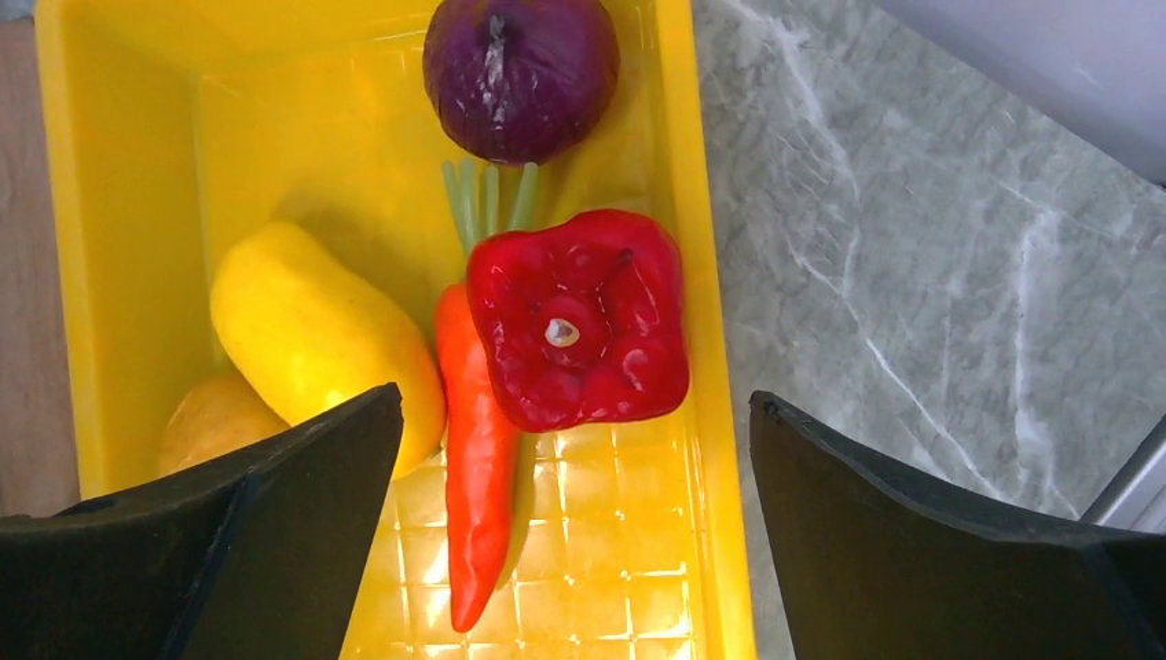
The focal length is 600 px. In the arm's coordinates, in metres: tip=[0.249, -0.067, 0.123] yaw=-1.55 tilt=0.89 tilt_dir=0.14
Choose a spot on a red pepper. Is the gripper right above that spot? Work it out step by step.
Red pepper: pixel (572, 282)
Going straight down, the gripper lands at: (591, 389)
Error right in the image ≈ -0.005 m
Error up in the image ≈ 0.032 m
Image right, in the arm's axes = (cos(yaw), sin(yaw)) = (cos(-1.55), sin(-1.55)) = (0.021, -1.000)
Image up, in the arm's axes = (-sin(yaw), cos(yaw)) = (1.000, 0.021)
Move = error right × image right + error up × image up = -0.005 × (0.021, -1.000) + 0.032 × (1.000, 0.021) = (0.032, 0.006) m
Goal = tip + move = (0.249, -0.067) + (0.032, 0.006) = (0.281, -0.061) m
Distance to move = √(0.032² + 0.006²) = 0.033 m
Lined up (within 0.02 m)? 0.033 ≥ 0.02, so no
